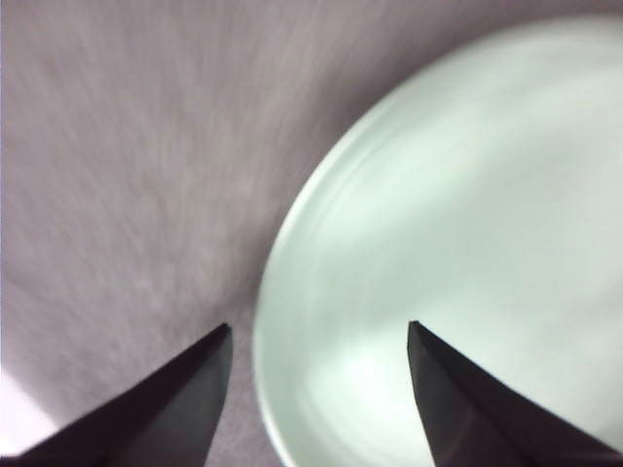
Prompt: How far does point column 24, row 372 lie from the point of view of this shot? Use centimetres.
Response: About 15.2 centimetres

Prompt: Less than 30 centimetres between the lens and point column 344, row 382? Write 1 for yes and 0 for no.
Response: 1

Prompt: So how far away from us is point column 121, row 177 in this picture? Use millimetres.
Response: About 140 millimetres

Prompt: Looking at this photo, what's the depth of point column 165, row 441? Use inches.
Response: About 3.2 inches

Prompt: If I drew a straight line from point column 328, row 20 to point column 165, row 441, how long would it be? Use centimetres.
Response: About 12.0 centimetres

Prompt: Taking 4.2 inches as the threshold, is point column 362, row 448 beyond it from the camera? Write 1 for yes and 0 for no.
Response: 1

